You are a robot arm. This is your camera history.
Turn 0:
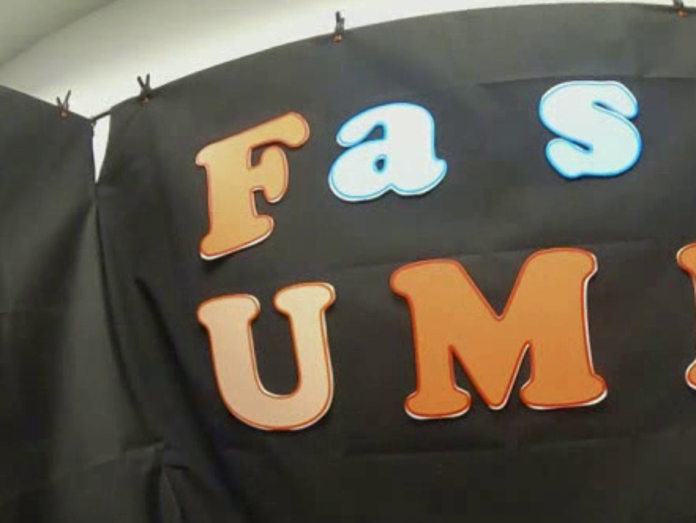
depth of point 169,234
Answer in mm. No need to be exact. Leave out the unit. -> 1233
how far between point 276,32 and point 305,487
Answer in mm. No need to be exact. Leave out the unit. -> 1294
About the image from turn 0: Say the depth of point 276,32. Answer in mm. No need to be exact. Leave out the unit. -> 1289
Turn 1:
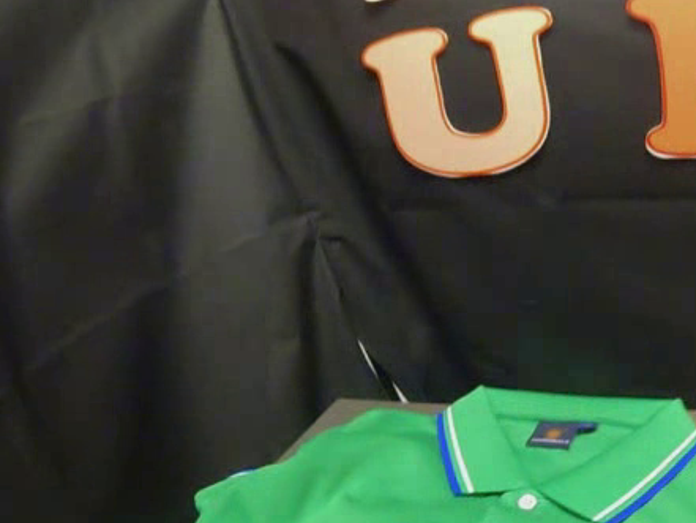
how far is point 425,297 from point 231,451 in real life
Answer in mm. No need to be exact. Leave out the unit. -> 510
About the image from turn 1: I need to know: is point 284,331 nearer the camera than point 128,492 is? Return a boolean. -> False
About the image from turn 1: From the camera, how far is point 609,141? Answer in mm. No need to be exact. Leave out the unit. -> 718
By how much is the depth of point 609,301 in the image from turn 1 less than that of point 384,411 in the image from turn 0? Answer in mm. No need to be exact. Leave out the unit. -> 168
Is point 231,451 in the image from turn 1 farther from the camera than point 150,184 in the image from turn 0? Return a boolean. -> False
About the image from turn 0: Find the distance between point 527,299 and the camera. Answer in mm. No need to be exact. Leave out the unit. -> 894
